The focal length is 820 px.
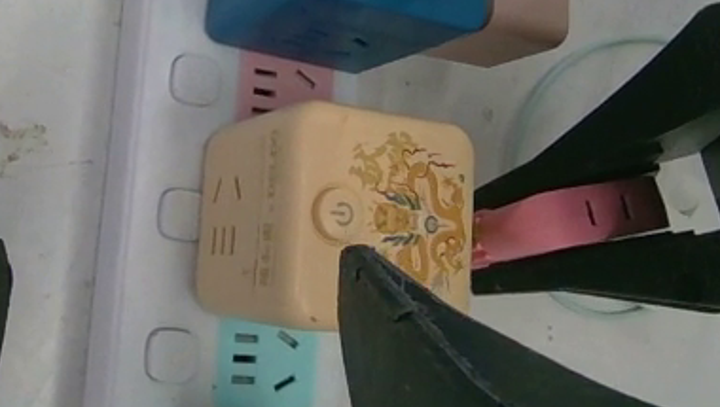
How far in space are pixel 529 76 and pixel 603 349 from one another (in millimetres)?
118

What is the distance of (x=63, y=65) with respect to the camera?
25.5cm

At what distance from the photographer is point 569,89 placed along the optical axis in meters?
0.370

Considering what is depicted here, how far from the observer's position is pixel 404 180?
21.4 centimetres

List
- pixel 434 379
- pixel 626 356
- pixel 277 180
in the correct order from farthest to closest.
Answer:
pixel 626 356 → pixel 277 180 → pixel 434 379

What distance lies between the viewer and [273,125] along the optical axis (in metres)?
0.207

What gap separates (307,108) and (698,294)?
0.108 m

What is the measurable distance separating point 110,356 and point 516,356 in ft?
0.534

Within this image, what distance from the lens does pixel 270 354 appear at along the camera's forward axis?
256 mm

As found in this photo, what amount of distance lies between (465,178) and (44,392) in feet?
0.470

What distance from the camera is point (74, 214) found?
0.255 m

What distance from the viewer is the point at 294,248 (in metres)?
0.196

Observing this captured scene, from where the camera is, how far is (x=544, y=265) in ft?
0.854

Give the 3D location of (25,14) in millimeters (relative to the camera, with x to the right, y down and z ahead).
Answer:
(-108, -62, 249)

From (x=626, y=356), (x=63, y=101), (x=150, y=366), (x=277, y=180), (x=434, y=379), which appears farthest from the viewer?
(x=626, y=356)

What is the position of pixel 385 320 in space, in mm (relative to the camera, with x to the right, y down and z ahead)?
(3, 15, 111)

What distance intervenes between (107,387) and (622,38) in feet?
0.900

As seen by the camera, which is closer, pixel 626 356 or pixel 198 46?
pixel 198 46

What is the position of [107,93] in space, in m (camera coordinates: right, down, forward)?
(-0.084, -0.037, 0.263)

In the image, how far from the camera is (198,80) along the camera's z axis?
24.8 centimetres

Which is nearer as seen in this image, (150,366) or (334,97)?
(150,366)

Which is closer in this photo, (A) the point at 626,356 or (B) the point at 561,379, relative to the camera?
(B) the point at 561,379

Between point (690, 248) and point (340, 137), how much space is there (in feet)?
0.301
